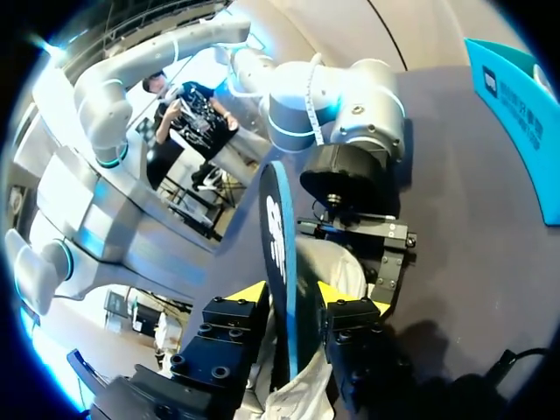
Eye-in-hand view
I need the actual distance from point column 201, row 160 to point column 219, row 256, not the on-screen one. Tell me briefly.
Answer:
Estimated: 103.6 inches.
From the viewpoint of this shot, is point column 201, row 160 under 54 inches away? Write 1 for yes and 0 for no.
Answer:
0
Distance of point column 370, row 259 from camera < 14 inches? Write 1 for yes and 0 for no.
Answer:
1
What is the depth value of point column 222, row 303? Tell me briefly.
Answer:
Depth: 3.3 inches.
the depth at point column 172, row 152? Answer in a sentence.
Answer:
I'd say 79.4 inches.
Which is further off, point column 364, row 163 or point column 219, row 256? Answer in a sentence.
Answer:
Point column 219, row 256 is more distant.
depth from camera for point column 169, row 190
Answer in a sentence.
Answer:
It's 87.0 inches away.
